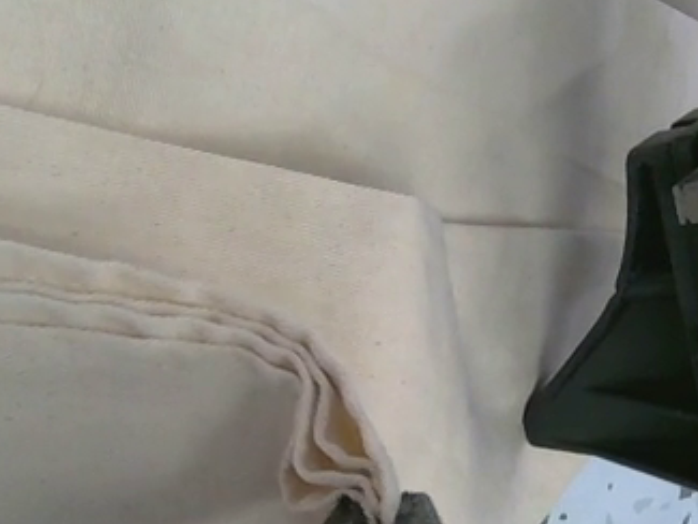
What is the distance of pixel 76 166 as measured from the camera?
0.15 m

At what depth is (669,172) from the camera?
202 mm

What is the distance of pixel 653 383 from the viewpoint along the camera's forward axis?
239 millimetres

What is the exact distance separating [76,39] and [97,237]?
3.4cm

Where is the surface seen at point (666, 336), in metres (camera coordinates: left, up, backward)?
(-0.090, -0.021, -0.228)

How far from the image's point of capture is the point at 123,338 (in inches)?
6.30

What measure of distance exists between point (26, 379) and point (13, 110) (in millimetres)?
45

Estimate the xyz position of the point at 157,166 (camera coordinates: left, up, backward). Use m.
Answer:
(0.036, 0.018, -0.165)

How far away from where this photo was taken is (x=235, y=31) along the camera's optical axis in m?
0.17

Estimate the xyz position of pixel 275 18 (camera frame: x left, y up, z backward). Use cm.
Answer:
(1.5, 5.0, -18.3)

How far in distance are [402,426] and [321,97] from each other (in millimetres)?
76

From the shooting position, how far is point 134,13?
0.16 meters

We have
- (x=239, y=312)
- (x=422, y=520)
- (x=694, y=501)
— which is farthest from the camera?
(x=694, y=501)

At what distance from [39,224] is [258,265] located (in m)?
0.04

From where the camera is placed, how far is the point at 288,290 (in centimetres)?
17.7

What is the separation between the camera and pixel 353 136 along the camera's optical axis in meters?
0.21

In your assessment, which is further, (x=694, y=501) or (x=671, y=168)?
(x=694, y=501)

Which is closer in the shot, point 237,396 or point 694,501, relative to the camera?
point 237,396

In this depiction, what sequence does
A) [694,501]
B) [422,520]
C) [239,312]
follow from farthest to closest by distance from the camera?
1. [694,501]
2. [239,312]
3. [422,520]

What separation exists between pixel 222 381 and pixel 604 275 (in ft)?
0.57

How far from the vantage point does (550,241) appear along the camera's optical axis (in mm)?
270

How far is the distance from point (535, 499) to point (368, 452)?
0.586 feet

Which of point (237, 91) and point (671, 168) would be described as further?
point (671, 168)
